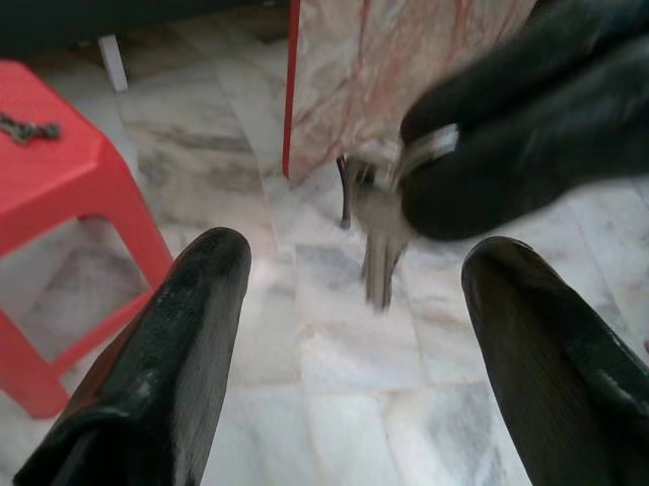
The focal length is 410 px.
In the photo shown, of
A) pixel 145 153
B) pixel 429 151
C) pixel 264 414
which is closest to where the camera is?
pixel 429 151

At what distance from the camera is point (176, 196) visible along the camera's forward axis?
3.450ft

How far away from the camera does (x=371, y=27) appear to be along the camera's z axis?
67.6 centimetres

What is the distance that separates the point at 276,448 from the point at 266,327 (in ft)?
0.79

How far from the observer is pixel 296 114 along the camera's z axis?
2.273ft

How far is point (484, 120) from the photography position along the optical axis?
0.270ft

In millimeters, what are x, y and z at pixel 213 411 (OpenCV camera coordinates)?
(-21, 30, 74)

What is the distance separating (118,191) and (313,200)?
0.62 meters

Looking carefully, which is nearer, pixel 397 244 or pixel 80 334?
pixel 397 244

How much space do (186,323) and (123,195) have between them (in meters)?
0.58

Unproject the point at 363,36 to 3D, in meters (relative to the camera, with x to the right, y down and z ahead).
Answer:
(0.059, -0.344, 0.677)

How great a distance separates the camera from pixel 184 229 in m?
1.00

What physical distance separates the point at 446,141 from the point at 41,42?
3.757 ft

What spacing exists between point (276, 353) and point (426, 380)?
333 mm

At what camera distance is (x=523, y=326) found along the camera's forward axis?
7.5 centimetres

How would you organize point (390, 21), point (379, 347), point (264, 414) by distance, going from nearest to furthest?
1. point (390, 21)
2. point (264, 414)
3. point (379, 347)

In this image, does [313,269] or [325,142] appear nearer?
[325,142]

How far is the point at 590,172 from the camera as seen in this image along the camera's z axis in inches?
2.94

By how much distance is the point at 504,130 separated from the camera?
0.257 ft

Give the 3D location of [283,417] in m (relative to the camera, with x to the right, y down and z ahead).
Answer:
(-0.087, 0.339, 0.806)

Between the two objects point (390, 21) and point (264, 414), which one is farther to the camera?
point (264, 414)

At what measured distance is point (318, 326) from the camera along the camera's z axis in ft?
3.03

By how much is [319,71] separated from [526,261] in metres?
0.64
